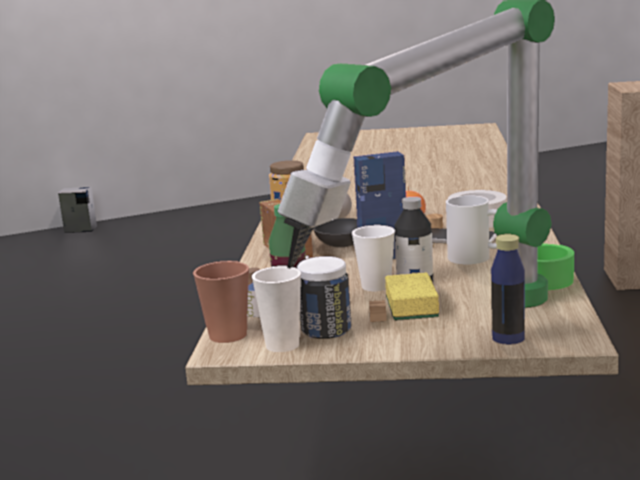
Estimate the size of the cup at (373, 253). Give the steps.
Real span ~ 10.9 cm
Edge pixels: (373, 226), (373, 290)
Span in the image = 290 - 226 = 64 px
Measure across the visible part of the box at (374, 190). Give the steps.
Real span ~ 8.9 cm
Edge pixels: (355, 191), (405, 189)
Span in the image = sqrt((405 - 355)**2 + (191 - 189)**2) = 50 px
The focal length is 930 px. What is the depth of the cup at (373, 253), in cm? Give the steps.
Distance = focal length * real span / span in the image = 930 * 10.9 / 64 = 158.4 cm
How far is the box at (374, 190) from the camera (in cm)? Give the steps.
Distance = focal length * real span / span in the image = 930 * 8.9 / 50 = 165.5 cm
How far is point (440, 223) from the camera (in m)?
1.838
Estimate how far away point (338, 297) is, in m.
1.341
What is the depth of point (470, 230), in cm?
161.1
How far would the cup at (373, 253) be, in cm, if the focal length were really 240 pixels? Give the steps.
Distance = focal length * real span / span in the image = 240 * 10.9 / 64 = 40.9 cm
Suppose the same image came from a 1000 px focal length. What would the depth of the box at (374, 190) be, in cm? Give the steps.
Distance = focal length * real span / span in the image = 1000 * 8.9 / 50 = 178.0 cm
